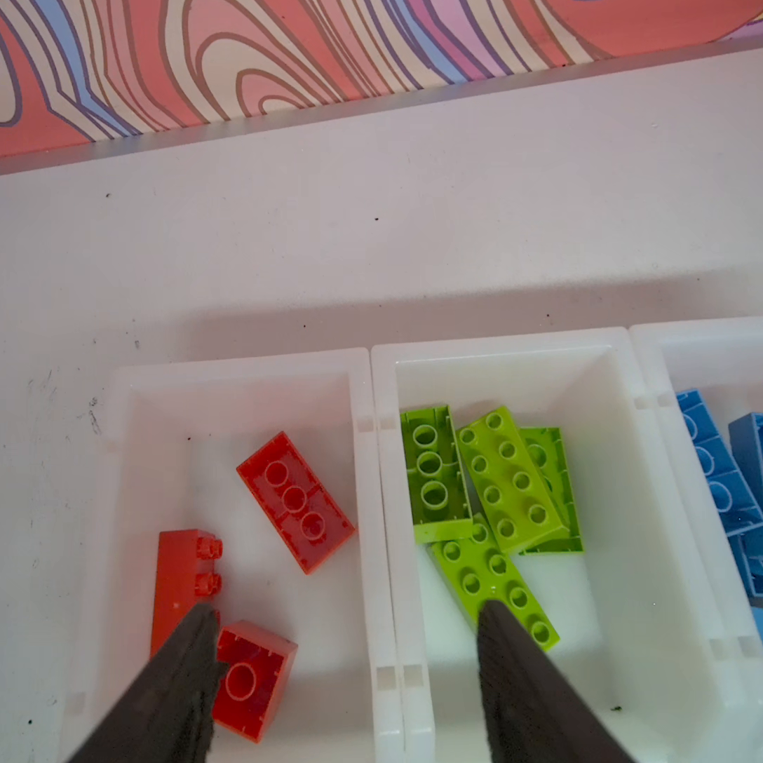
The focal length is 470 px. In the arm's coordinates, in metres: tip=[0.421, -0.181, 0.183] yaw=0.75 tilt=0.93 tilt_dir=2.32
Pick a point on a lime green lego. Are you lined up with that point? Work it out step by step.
Lime green lego: pixel (480, 574)
Spot straight below the gripper: (345, 625)
Gap right in the image ~ 0.067 m
Gap up in the image ~ 0.020 m
Image right, in the arm's axes = (cos(yaw), sin(yaw)) = (cos(0.75), sin(0.75)) = (0.732, 0.682)
Image up, in the arm's axes = (-sin(yaw), cos(yaw)) = (-0.682, 0.732)
Move = gap right * image right + gap up * image up = 0.067 * (0.732, 0.682) + 0.020 * (-0.682, 0.732) = (0.035, 0.060) m
Target = tip + move = (0.421, -0.181) + (0.035, 0.060) = (0.456, -0.121) m
Distance to move = sqrt(0.035**2 + 0.060**2) = 0.069 m
Lined up (within 0.02 m)? 0.069 >= 0.02, so no
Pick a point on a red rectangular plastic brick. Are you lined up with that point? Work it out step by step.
Red rectangular plastic brick: pixel (312, 524)
Spot straight below the gripper: (345, 625)
Gap right in the image ~ -0.016 m
Gap up in the image ~ 0.044 m
Image right, in the arm's axes = (cos(yaw), sin(yaw)) = (cos(0.75), sin(0.75)) = (0.732, 0.682)
Image up, in the arm's axes = (-sin(yaw), cos(yaw)) = (-0.682, 0.732)
Move = gap right * image right + gap up * image up = -0.016 * (0.732, 0.682) + 0.044 * (-0.682, 0.732) = (-0.042, 0.021) m
Target = tip + move = (0.421, -0.181) + (-0.042, 0.021) = (0.379, -0.160) m
Distance to move = sqrt((-0.042)**2 + 0.021**2) = 0.047 m
Lined up (within 0.02 m)? 0.047 >= 0.02, so no
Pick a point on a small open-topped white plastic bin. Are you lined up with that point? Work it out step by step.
Small open-topped white plastic bin: pixel (191, 416)
Spot straight below the gripper: (345, 625)
Gap right in the image ~ -0.081 m
Gap up in the image ~ 0.093 m
Image right, in the arm's axes = (cos(yaw), sin(yaw)) = (cos(0.75), sin(0.75)) = (0.732, 0.682)
Image up, in the arm's axes = (-sin(yaw), cos(yaw)) = (-0.682, 0.732)
Move = gap right * image right + gap up * image up = -0.081 * (0.732, 0.682) + 0.093 * (-0.682, 0.732) = (-0.123, 0.013) m
Target = tip + move = (0.421, -0.181) + (-0.123, 0.013) = (0.298, -0.168) m
Distance to move = sqrt((-0.123)**2 + 0.013**2) = 0.124 m
Lined up (within 0.02 m)? 0.124 >= 0.02, so no
